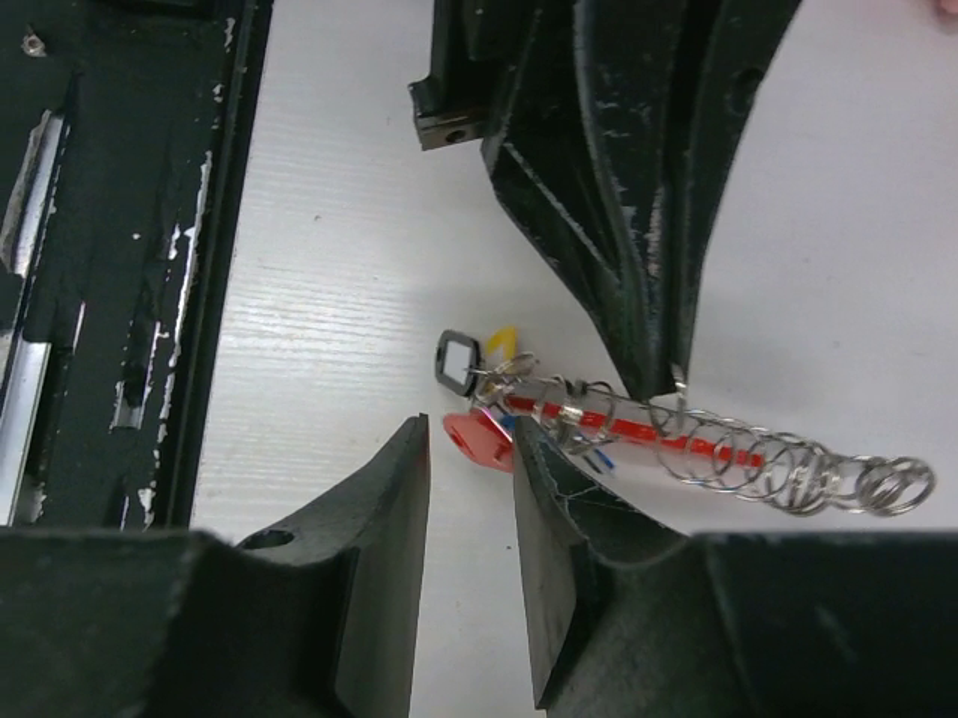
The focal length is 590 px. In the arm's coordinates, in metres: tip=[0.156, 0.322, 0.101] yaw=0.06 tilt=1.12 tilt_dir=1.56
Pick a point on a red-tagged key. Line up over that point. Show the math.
Red-tagged key: pixel (473, 433)
Spot straight below the gripper: (439, 451)
Offset right in the picture ≈ 0.009 m
Offset up in the picture ≈ 0.004 m
Picture right, in the arm's axes = (cos(yaw), sin(yaw)) = (cos(0.06), sin(0.06)) = (0.998, 0.060)
Picture up, in the arm's axes = (-sin(yaw), cos(yaw)) = (-0.060, 0.998)
Move = offset right * picture right + offset up * picture up = 0.009 * (0.998, 0.060) + 0.004 * (-0.060, 0.998) = (0.009, 0.005) m
New position = tip + move = (0.156, 0.322) + (0.009, 0.005) = (0.165, 0.327) m
Distance to move = sqrt(0.009^2 + 0.005^2) = 0.010 m
Lined up before the move (within 0.02 m)? 0.010 < 0.02, so yes
